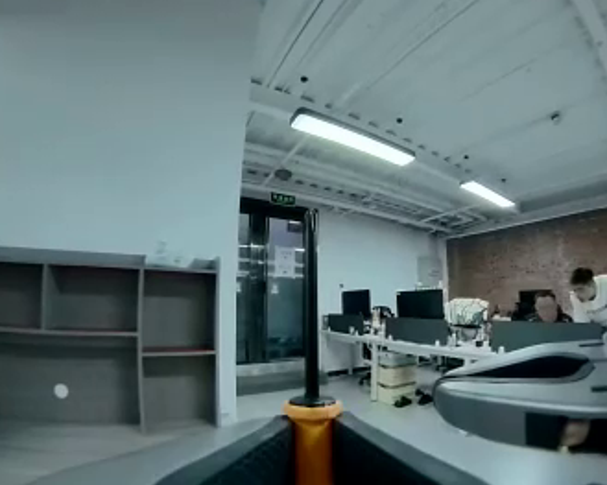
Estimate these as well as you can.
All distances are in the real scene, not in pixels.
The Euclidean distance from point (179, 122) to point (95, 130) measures 0.338 metres.
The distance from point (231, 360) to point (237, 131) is 0.973 metres.
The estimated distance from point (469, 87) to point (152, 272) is 2.615 metres.
